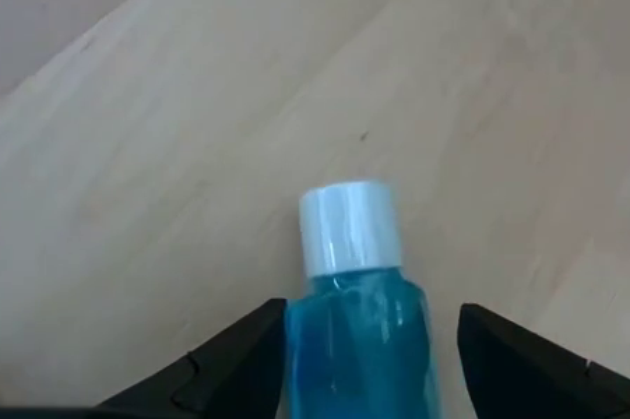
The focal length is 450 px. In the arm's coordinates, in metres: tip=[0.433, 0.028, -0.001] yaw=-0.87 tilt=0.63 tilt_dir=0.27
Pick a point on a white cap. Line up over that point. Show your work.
White cap: pixel (348, 226)
Where the gripper would land: (371, 320)
Offset right in the image ~ -0.011 m
Offset up in the image ~ 0.020 m
Image right, in the arm's axes = (cos(yaw), sin(yaw)) = (cos(-0.87), sin(-0.87)) = (0.645, -0.764)
Image up, in the arm's axes = (-sin(yaw), cos(yaw)) = (0.764, 0.645)
Move = offset right * image right + offset up * image up = -0.011 * (0.645, -0.764) + 0.020 * (0.764, 0.645) = (0.008, 0.021) m
Target = tip + move = (0.433, 0.028) + (0.008, 0.021) = (0.441, 0.049) m
Length of the move = sqrt(0.008**2 + 0.021**2) = 0.022 m
Lined up already (within 0.02 m)? 0.022 >= 0.02, so no
